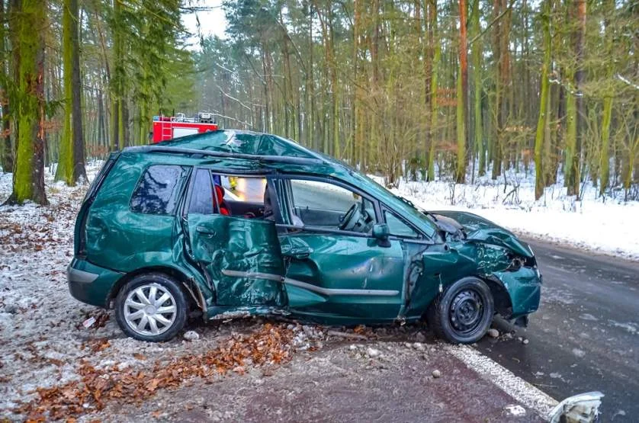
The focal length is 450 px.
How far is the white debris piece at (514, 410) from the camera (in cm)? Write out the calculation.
Edge pixels: (503, 409), (526, 410)
True size ≈ 16.6 cm
Size in pixels = √((526 - 503)² + (410 - 409)²) = 23 px
Depth = focal length × true size / size in pixels = 450 × 16.6 / 23 = 324.8 cm
